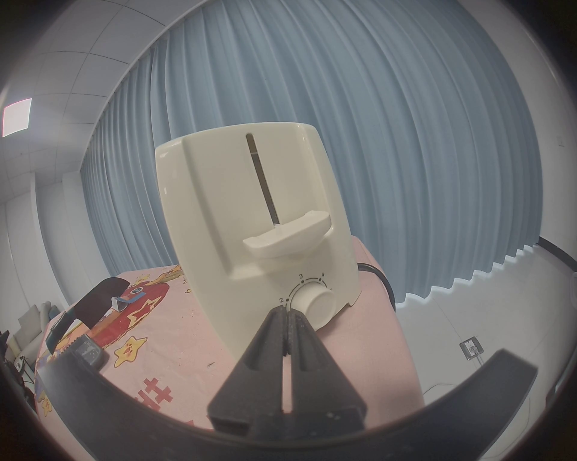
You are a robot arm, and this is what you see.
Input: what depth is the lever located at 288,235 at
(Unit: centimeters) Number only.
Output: 7.4
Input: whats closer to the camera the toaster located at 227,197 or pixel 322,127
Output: toaster located at 227,197
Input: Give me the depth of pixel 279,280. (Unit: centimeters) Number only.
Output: 8.8
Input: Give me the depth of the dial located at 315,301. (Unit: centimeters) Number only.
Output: 8.8
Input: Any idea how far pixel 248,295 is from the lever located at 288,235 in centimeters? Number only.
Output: 4.1
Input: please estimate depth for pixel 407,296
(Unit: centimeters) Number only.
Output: 87.4
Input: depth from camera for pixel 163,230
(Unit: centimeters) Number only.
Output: 107.4
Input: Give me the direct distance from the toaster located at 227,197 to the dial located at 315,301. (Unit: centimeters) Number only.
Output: 7.7
